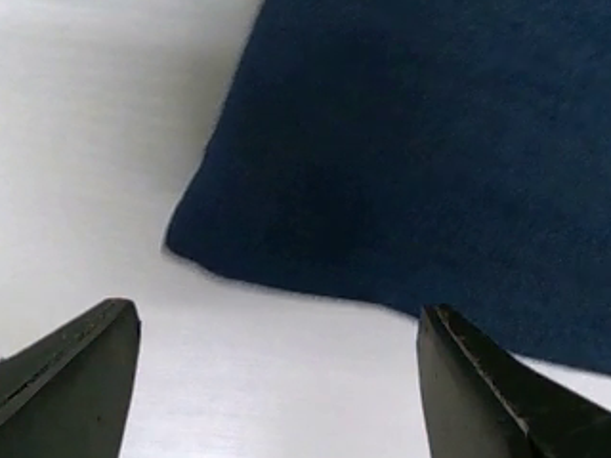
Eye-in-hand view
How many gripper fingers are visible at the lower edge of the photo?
Two gripper fingers

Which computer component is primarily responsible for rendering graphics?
The graphics processing unit (GPU)

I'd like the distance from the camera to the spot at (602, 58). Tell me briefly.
Roughly 18.7 cm from the viewpoint.

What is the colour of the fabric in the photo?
The fabric is dark navy blue.

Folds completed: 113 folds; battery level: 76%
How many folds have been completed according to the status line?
113 folds

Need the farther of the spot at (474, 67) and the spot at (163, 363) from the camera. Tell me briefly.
The spot at (163, 363) is further away.

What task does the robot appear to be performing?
Handling or folding a cloth

